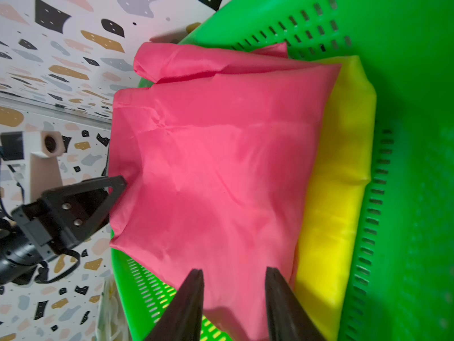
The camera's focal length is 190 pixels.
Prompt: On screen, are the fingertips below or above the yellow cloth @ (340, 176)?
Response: Below

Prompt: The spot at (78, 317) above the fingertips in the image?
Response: No

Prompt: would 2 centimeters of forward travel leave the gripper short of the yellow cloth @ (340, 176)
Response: Yes

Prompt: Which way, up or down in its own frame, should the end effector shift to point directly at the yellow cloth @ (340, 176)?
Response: Up

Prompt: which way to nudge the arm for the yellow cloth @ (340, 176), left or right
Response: right

